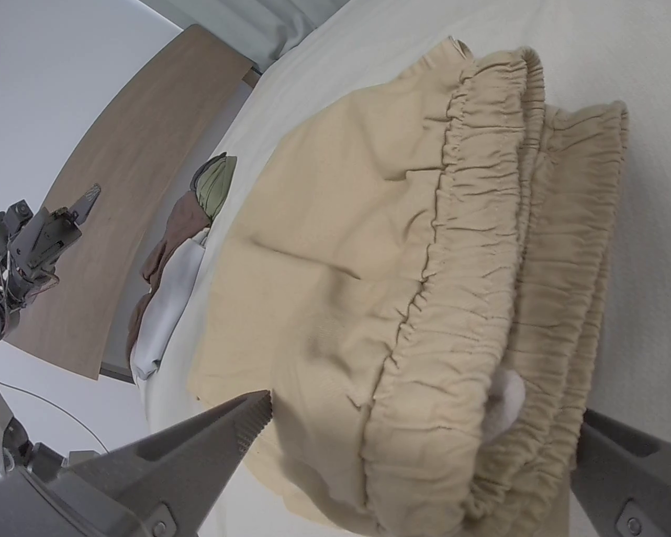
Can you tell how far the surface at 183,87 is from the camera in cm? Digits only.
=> 99.1
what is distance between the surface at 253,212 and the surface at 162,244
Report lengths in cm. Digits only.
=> 44.7
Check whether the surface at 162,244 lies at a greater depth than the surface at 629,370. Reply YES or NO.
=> YES
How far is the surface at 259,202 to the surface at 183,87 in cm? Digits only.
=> 122.1
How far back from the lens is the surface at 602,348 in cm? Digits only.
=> 5.4
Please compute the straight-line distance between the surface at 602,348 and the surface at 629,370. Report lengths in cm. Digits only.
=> 1.1
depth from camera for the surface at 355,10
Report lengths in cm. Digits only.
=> 57.5
